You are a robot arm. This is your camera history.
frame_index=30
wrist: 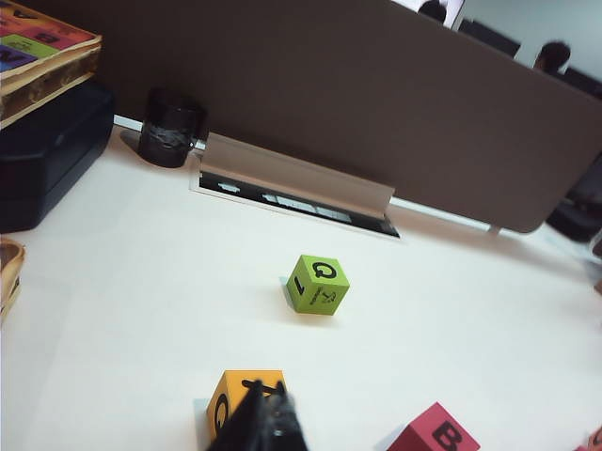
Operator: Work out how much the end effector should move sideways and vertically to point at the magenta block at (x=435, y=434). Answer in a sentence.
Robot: Go 115 millimeters right and 253 millimeters down.
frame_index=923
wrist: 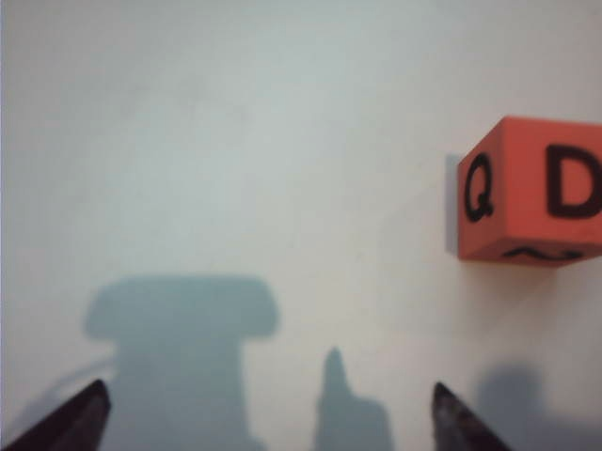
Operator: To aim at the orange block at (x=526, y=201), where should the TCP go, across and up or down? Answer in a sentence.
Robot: Go 94 millimeters right and 6 millimeters up.
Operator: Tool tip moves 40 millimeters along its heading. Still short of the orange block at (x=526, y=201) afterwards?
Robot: Yes
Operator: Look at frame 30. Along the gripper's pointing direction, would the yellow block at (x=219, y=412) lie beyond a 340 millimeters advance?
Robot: No
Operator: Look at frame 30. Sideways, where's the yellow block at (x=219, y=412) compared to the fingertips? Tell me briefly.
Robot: Estimate: 61 millimeters left.
